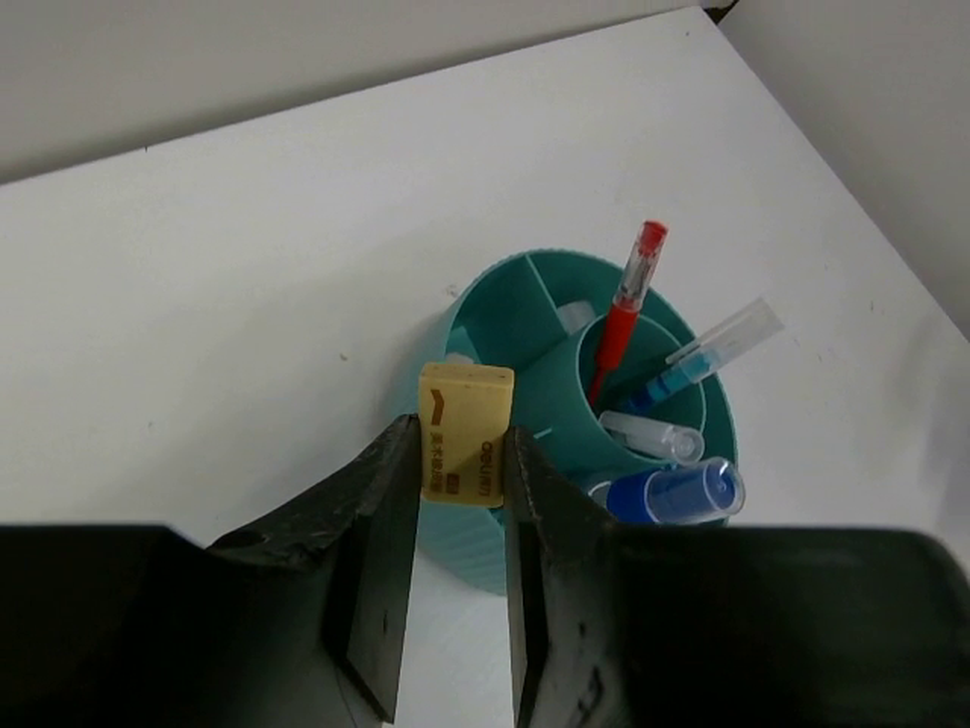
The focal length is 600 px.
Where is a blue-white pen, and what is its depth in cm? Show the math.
Position in the image: (755, 322)
Endpoints: (688, 345), (708, 375)
Size in the image = √((708 - 688)² + (375 - 345)²) = 36 px
True size ≈ 1.4 cm
Depth = focal length · true size / size in the image = 600 · 1.4 / 36 = 23.3 cm
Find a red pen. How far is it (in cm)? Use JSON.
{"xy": [634, 284], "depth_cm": 21.4}
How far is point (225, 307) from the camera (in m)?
0.288
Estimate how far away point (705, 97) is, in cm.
58.6
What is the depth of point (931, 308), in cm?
63.5
